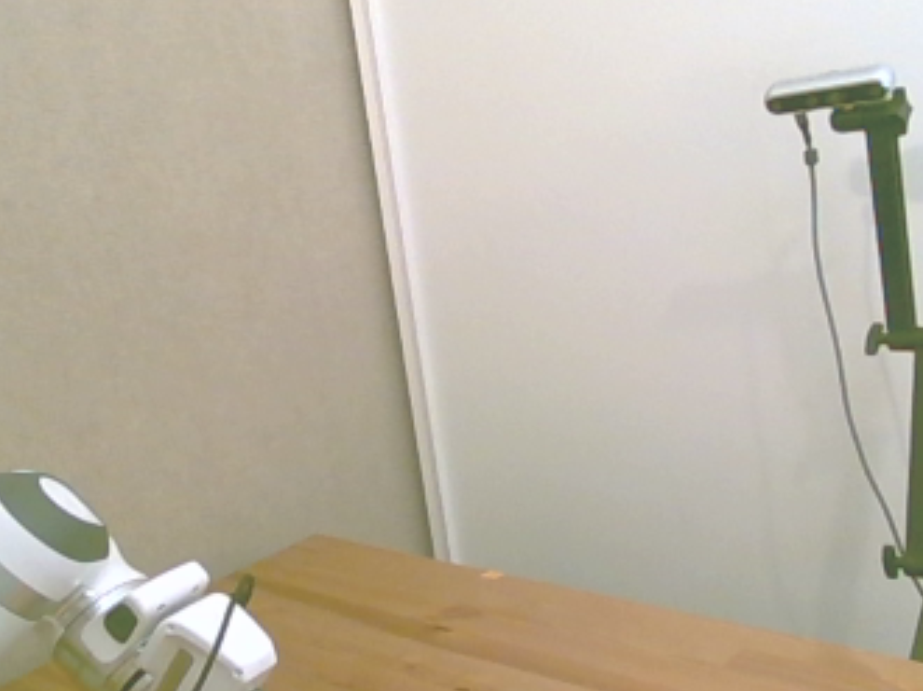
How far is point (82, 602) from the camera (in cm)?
78.0
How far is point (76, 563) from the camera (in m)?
0.733
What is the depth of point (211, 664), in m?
0.741
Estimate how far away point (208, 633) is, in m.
0.733
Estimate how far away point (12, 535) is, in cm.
70.4
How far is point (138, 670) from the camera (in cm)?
77.8
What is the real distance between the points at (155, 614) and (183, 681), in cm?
5.3
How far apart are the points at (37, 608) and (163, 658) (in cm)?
9.1
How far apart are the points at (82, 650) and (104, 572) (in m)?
0.056
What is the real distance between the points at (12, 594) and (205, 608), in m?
0.121
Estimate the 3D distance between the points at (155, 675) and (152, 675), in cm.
0.3
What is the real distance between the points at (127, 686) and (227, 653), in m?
0.101
